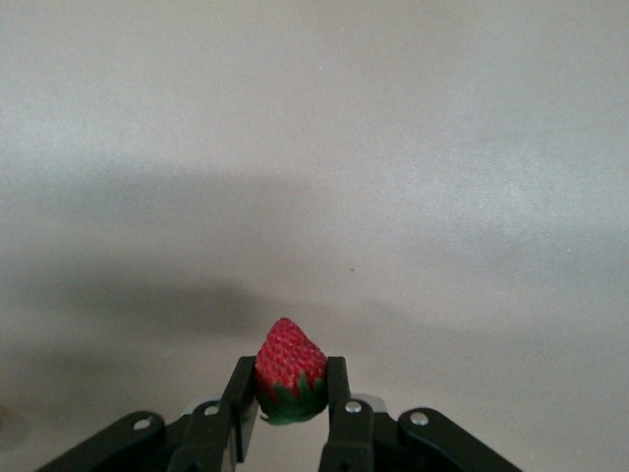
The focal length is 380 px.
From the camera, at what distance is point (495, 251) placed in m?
0.231

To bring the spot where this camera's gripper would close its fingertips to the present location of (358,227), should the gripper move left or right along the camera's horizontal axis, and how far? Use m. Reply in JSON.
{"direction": "right", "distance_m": 0.036}

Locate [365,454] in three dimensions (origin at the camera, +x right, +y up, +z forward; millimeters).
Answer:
(11, -51, 88)

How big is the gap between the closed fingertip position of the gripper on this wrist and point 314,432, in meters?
0.109

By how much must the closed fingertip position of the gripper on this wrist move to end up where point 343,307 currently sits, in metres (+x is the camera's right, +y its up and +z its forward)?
(0.027, 0.016, 0.074)

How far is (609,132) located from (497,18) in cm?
9.3

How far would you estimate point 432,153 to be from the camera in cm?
22.4

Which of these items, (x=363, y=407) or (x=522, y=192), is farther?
(x=522, y=192)

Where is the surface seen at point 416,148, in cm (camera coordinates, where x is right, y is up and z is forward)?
(5.9, 5.2, 22.4)

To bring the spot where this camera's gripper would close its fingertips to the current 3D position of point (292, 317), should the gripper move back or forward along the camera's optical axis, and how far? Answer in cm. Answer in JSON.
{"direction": "forward", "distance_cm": 7.6}

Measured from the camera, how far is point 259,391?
0.469ft

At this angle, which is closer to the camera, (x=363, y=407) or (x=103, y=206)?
(x=363, y=407)

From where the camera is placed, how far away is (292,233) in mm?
233

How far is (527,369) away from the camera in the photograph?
0.240 meters

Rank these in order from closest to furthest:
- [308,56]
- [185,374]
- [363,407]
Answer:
[363,407] → [308,56] → [185,374]

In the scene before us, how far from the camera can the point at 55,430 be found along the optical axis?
25.4 cm

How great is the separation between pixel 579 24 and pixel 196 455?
0.905 ft

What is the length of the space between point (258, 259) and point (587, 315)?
0.679 ft

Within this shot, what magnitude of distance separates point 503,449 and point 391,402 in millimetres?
81

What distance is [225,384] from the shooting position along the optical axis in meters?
0.246

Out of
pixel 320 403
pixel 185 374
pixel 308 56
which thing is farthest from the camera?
pixel 185 374

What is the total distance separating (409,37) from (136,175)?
18.1 cm

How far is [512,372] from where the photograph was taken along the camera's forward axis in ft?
0.788

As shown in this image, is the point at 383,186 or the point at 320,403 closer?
the point at 320,403

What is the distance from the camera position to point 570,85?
21.7cm

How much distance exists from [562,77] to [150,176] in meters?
0.249

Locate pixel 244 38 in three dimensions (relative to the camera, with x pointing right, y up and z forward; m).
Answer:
(-0.042, 0.115, 0.219)
